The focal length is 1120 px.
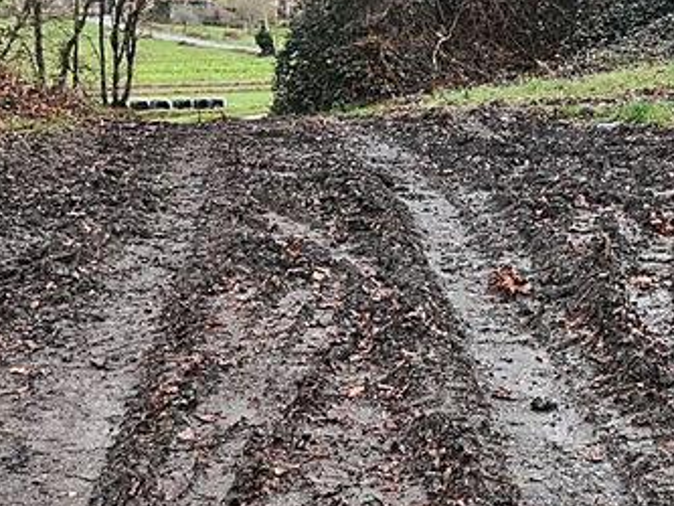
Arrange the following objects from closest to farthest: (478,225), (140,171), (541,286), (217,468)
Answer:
(217,468)
(541,286)
(478,225)
(140,171)

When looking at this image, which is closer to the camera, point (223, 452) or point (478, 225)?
point (223, 452)

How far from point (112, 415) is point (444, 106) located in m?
10.3

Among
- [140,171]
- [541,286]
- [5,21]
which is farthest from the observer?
[5,21]

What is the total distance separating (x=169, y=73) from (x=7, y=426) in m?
26.1

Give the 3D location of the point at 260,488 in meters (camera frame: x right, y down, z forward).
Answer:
(-0.32, 1.02, 4.87)

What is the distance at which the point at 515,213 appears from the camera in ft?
28.0

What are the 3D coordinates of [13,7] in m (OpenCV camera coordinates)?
(-5.22, -4.00, 19.97)

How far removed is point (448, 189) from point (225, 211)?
1.87 meters

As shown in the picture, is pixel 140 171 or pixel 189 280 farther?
pixel 140 171

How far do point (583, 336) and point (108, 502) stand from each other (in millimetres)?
2756

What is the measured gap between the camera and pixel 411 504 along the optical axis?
4.63 m

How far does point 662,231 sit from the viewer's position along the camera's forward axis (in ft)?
24.9

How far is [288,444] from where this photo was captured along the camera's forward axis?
5.24 meters

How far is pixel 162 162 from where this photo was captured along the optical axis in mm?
11714

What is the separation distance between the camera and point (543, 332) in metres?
6.37

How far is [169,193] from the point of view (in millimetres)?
10171

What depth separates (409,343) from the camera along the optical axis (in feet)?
20.4

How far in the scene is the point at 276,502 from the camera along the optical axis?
15.6ft

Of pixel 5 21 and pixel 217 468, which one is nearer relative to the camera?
pixel 217 468

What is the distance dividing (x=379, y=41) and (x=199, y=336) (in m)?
14.7

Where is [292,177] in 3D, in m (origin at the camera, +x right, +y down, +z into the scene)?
(-0.37, -0.67, 10.38)

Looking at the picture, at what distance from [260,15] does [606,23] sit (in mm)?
17426
